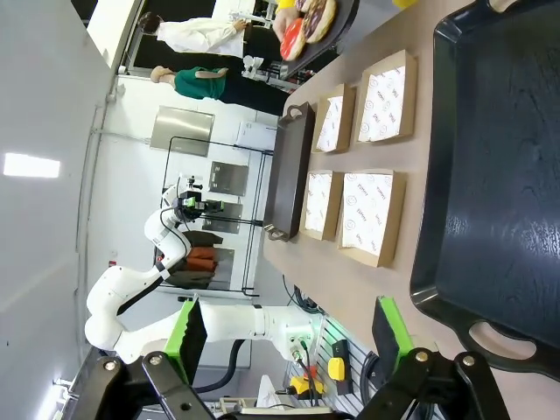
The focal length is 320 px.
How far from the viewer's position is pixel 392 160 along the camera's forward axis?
479 mm

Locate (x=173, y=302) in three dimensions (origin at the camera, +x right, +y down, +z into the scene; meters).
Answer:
(-1.527, 1.220, 4.242)

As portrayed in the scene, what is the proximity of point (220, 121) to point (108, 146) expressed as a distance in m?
1.573

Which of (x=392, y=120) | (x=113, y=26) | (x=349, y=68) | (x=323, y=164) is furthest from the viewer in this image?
(x=113, y=26)

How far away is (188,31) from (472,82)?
2.193 m

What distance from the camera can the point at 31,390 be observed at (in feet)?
6.769

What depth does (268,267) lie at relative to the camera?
4130 mm

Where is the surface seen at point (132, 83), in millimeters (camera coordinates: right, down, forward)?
(-2014, -1808, 3730)

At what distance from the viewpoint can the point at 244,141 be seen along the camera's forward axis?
13.906 ft

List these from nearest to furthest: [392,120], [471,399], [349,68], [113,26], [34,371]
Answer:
[471,399], [392,120], [349,68], [34,371], [113,26]

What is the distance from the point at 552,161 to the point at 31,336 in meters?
3.545

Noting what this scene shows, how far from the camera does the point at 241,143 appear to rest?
166.49 inches

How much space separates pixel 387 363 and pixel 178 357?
0.075m

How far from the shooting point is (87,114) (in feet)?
10.225

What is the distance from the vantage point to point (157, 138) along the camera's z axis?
12.871 ft

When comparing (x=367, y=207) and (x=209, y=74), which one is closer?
(x=367, y=207)

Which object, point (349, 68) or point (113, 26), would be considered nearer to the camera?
point (349, 68)

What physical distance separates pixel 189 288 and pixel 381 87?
4194 millimetres

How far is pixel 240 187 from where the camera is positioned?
4.353m

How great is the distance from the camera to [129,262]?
13.139 ft

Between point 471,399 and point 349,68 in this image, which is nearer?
point 471,399

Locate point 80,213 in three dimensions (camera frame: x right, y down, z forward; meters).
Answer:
(-2.490, -0.045, 3.397)

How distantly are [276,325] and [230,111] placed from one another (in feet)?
12.199
